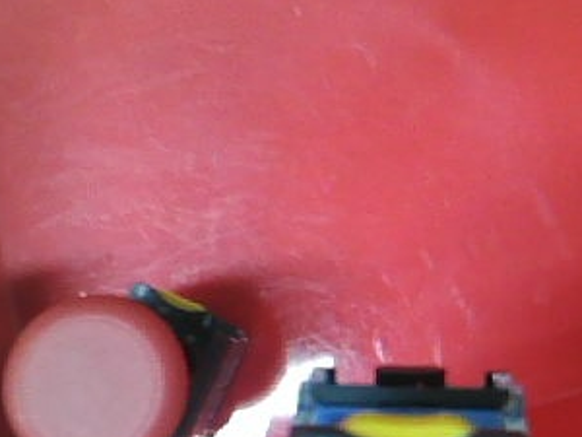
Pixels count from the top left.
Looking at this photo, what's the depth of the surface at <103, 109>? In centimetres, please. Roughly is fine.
The camera is 29 cm from the surface at <103, 109>.
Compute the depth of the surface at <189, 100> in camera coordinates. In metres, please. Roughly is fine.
Its depth is about 0.29 m.
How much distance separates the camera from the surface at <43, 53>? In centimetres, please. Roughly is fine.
It's roughly 29 cm from the lens.
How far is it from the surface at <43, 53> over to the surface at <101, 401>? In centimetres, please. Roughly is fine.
13 cm
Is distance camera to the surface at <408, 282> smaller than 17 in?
yes
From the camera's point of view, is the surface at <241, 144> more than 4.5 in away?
yes
